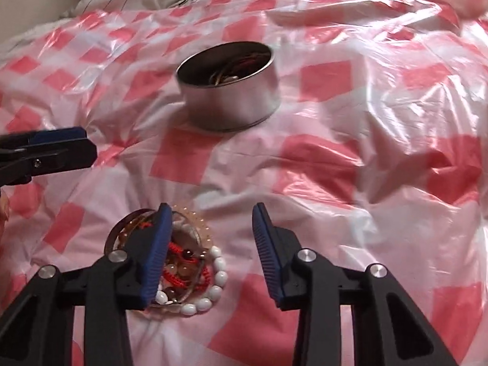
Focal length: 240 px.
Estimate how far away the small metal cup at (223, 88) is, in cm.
22.0
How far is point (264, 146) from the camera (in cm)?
18.3
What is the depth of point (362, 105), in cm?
16.5
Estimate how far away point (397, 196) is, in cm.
12.3
